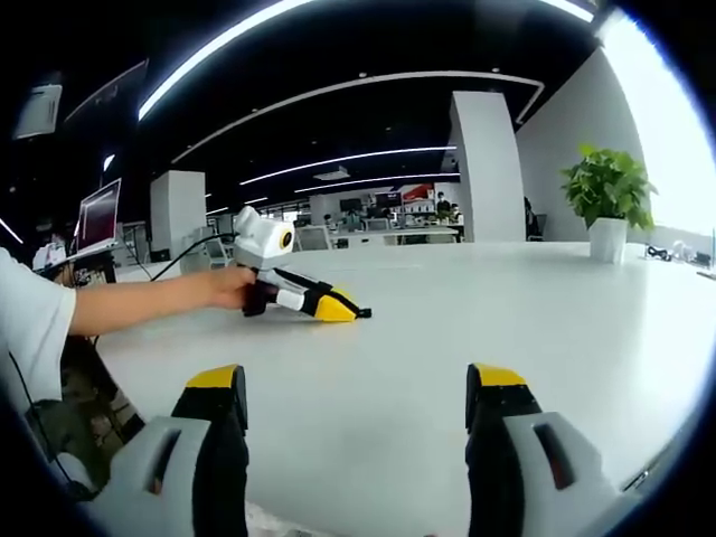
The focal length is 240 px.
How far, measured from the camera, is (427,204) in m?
4.732

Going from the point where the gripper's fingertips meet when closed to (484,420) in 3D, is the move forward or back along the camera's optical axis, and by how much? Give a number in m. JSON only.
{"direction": "back", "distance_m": 0.063}

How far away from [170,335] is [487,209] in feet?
10.027

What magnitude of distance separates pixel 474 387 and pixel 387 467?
0.066 meters

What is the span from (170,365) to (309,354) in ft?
0.550

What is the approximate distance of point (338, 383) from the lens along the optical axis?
18.0 cm

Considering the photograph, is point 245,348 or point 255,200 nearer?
point 245,348

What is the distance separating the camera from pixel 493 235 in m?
2.583

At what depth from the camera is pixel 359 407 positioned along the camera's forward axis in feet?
0.485

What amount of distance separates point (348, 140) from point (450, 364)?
4686 mm

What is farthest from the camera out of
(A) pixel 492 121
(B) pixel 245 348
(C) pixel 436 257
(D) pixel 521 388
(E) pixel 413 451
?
(A) pixel 492 121

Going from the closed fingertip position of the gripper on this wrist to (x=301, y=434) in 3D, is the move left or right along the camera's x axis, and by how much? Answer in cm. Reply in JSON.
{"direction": "left", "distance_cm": 4.7}

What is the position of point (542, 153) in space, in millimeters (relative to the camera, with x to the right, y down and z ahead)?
(2537, -1561, 2206)

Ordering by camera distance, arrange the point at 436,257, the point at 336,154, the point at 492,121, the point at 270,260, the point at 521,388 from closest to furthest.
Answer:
the point at 521,388 < the point at 270,260 < the point at 436,257 < the point at 492,121 < the point at 336,154

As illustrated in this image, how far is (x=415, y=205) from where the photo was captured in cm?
477.9

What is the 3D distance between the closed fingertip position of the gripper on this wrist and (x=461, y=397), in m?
0.078

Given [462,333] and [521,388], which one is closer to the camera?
[521,388]

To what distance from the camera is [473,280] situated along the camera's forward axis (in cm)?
44.5

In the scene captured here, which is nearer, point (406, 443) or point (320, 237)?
point (406, 443)

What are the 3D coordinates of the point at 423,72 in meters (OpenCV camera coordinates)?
(0.765, -2.250, 1.943)

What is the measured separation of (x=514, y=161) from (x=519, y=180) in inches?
9.92

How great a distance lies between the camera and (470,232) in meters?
2.804

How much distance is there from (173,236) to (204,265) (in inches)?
49.26

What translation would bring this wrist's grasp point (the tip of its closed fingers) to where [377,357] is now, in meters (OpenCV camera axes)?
(0.009, 0.031, 0.087)

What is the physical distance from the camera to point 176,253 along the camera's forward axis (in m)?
3.895

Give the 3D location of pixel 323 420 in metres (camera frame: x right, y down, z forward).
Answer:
(-0.023, 0.105, 0.137)

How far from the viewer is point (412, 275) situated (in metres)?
0.530
